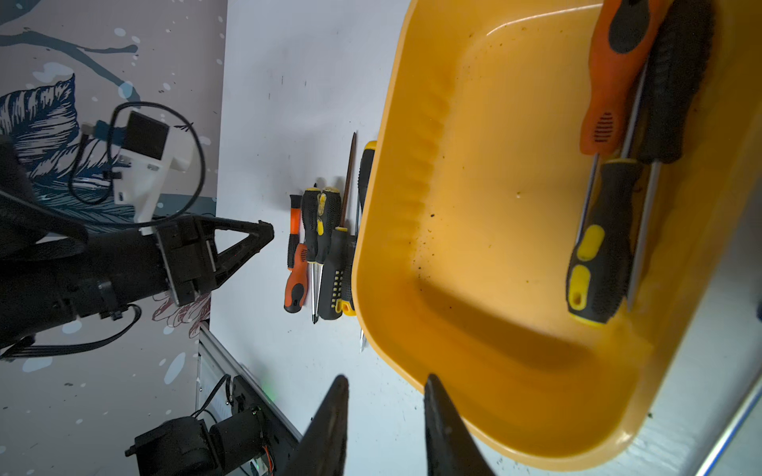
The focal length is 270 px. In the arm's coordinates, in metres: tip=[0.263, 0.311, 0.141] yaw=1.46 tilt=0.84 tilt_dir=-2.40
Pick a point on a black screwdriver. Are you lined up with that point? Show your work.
Black screwdriver: pixel (676, 82)
Going straight down, the gripper lands at: (495, 319)
Error right in the picture ≈ 0.089 m
Error up in the picture ≈ 0.122 m
Picture right, in the arm's axes = (cos(yaw), sin(yaw)) = (cos(1.46), sin(1.46)) = (0.111, 0.994)
Picture up, in the arm's axes = (-sin(yaw), cos(yaw)) = (-0.994, 0.111)
Move = error right · picture right + error up · picture up = 0.089 · (0.111, 0.994) + 0.122 · (-0.994, 0.111) = (-0.111, 0.102) m
Target = tip + move = (0.263, 0.311) + (-0.111, 0.102) = (0.152, 0.413) m
Length of the move = √((-0.111)² + 0.102²) = 0.151 m
Lined up (within 0.02 m)? 0.151 ≥ 0.02, so no
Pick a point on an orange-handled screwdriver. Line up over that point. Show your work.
Orange-handled screwdriver: pixel (606, 103)
Going straight down, the gripper lands at: (495, 319)
Error right in the picture ≈ 0.064 m
Error up in the picture ≈ 0.121 m
Picture right, in the arm's axes = (cos(yaw), sin(yaw)) = (cos(1.46), sin(1.46)) = (0.111, 0.994)
Picture up, in the arm's axes = (-sin(yaw), cos(yaw)) = (-0.994, 0.111)
Move = error right · picture right + error up · picture up = 0.064 · (0.111, 0.994) + 0.121 · (-0.994, 0.111) = (-0.113, 0.077) m
Target = tip + move = (0.263, 0.311) + (-0.113, 0.077) = (0.150, 0.388) m
Length of the move = √((-0.113)² + 0.077²) = 0.137 m
Lined up before the move (within 0.02 m)? 0.137 ≥ 0.02, so no
